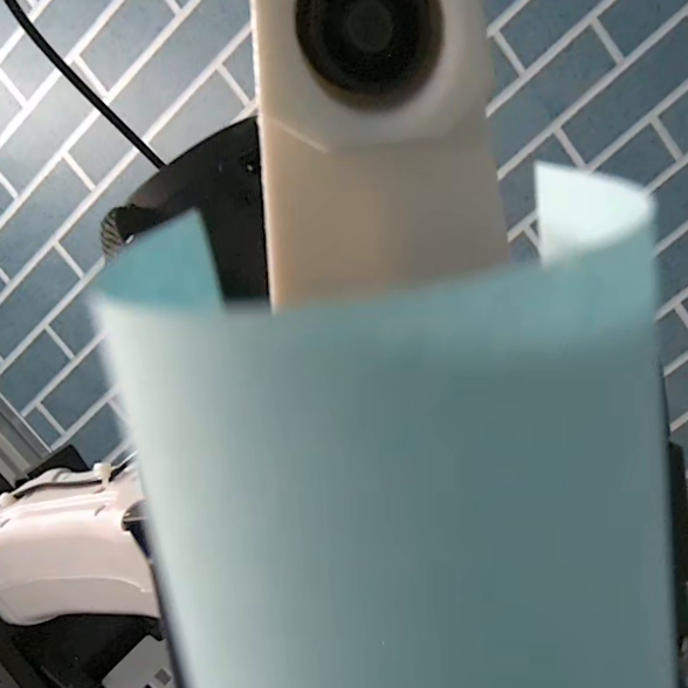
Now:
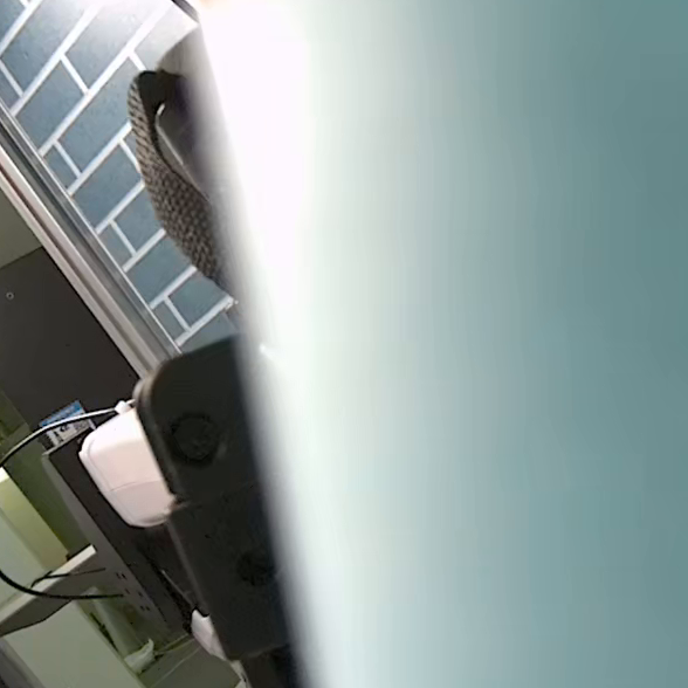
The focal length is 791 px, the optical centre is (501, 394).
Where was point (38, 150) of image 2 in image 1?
out of view
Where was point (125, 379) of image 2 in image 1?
out of view
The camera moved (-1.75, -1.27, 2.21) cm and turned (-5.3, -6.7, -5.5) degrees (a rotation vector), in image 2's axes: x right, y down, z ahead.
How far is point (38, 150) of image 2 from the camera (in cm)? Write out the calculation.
In image 1: out of view, so can't triangulate
Estimated depth: about 71.2 cm
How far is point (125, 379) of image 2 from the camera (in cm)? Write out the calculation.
In image 1: out of view, so can't triangulate
Estimated depth: about 83.4 cm
